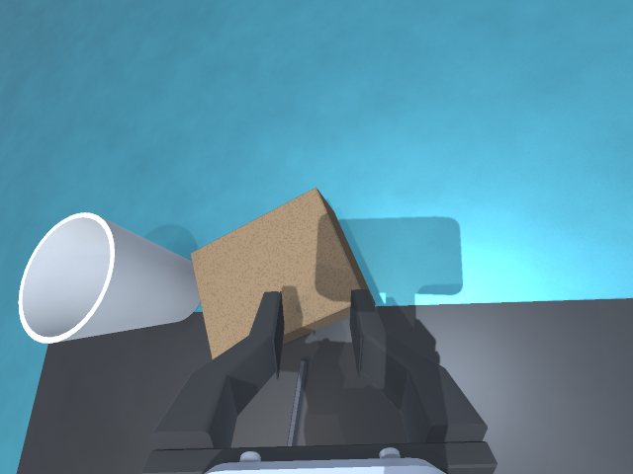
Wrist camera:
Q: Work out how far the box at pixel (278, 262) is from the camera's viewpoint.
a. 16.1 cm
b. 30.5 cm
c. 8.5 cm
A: a. 16.1 cm
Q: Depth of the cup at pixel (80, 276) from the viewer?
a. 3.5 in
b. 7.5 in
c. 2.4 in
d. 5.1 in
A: b. 7.5 in
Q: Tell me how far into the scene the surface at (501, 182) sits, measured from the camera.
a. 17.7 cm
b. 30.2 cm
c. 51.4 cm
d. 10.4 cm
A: a. 17.7 cm
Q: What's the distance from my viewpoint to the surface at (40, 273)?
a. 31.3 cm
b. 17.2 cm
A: b. 17.2 cm
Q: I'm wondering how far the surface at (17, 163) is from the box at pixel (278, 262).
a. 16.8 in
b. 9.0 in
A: a. 16.8 in
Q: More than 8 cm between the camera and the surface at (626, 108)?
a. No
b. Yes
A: b. Yes
